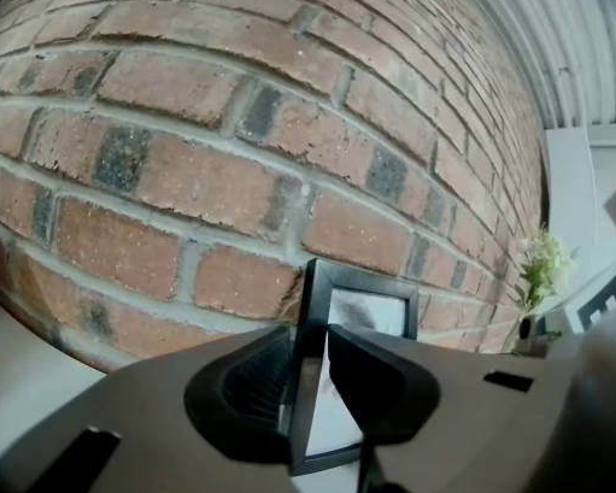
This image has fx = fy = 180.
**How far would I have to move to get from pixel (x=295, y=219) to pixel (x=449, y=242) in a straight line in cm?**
~19.2 centimeters

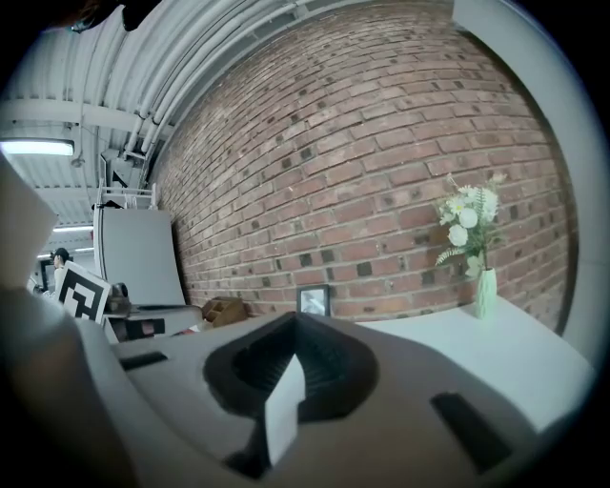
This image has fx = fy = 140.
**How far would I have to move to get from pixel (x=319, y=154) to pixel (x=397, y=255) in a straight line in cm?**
~38.7 centimeters

